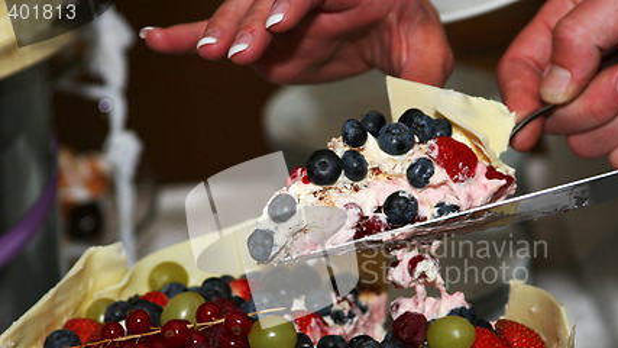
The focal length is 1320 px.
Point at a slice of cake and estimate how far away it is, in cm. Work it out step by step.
Pixel: (390, 173)
Endpoints: (248, 242), (511, 118)
Size in the image = sqrt((511 - 248)^2 + (242 - 118)^2) = 291 px
True size: about 12.8 cm
Depth = focal length * true size / size in the image = 1320 * 12.8 / 291 = 58.1 cm
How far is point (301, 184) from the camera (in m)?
0.577
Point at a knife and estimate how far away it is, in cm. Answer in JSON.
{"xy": [517, 209], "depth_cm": 58.0}
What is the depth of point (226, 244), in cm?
59.7
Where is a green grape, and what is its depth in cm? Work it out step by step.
Pixel: (450, 335)
Endpoints: (427, 340), (473, 331)
Size in the image = sqrt((473 - 427)^2 + (340 - 331)^2) = 47 px
True size: about 2.1 cm
Depth = focal length * true size / size in the image = 1320 * 2.1 / 47 = 59.0 cm
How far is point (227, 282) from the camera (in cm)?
64.4
